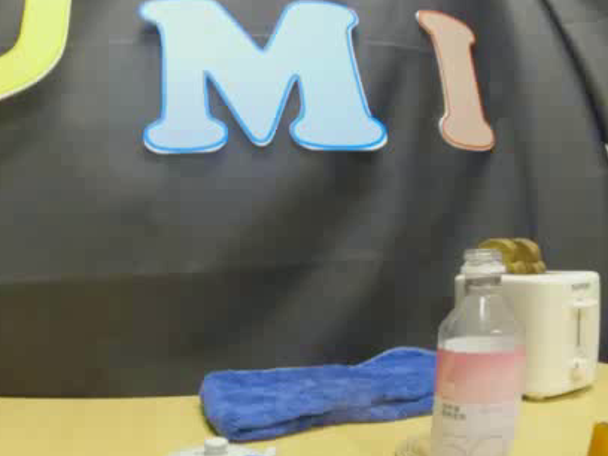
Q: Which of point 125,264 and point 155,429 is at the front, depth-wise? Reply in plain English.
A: It looks like point 155,429 is nearer.
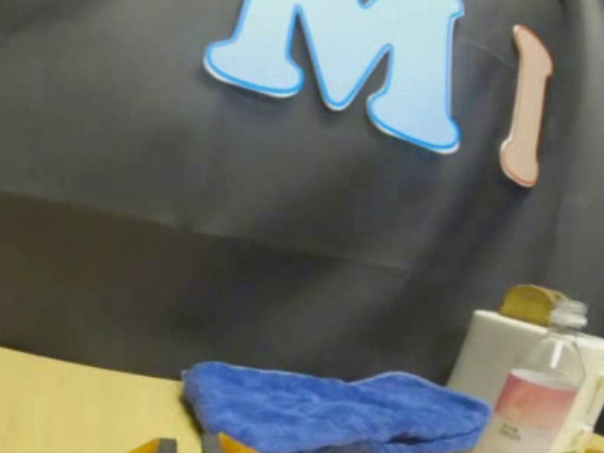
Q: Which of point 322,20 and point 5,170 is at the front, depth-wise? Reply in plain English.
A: It looks like point 5,170 is nearer.
